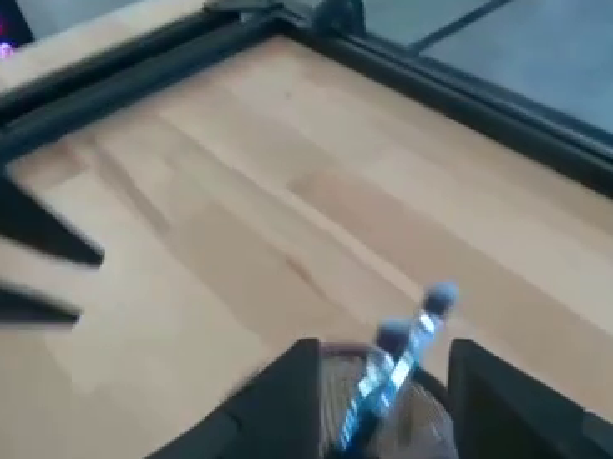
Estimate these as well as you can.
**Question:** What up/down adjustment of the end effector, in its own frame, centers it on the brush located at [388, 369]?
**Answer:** down by 3.5 centimetres

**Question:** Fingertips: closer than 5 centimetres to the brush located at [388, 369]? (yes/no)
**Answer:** no

